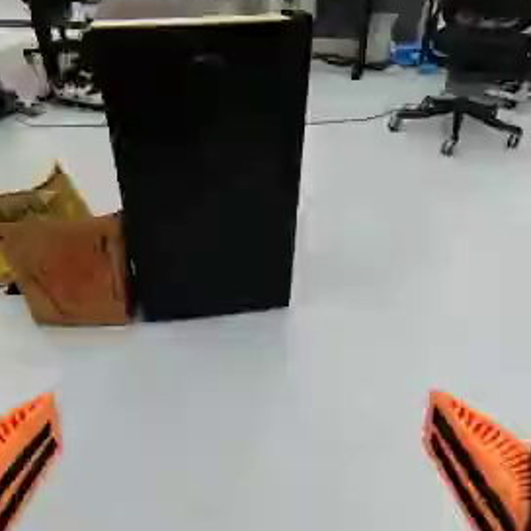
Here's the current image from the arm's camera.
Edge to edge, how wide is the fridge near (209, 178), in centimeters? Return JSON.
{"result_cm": 43.8}
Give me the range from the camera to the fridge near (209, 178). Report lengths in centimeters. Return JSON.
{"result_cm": 111.3}
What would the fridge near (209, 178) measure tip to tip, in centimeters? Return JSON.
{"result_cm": 75.5}
